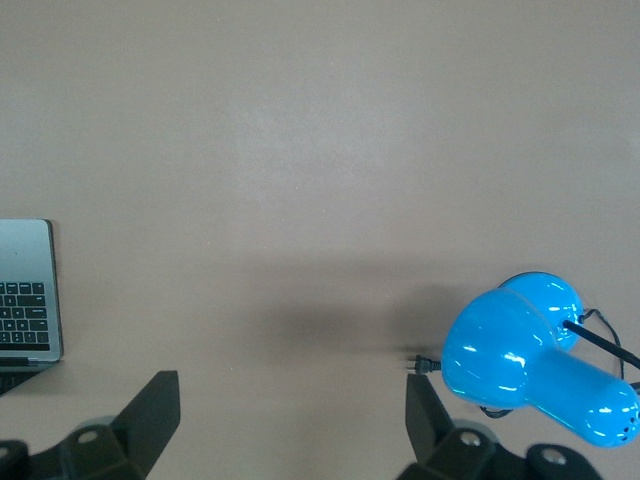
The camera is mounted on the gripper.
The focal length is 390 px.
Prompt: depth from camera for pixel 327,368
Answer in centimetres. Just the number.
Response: 57.7

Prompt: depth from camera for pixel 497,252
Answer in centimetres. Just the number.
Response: 55.2

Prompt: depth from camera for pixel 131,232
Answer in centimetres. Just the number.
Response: 55.3

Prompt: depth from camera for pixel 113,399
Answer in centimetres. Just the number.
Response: 58.6

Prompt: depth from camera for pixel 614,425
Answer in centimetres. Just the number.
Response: 27.5

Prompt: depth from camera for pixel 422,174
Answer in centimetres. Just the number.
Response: 53.9

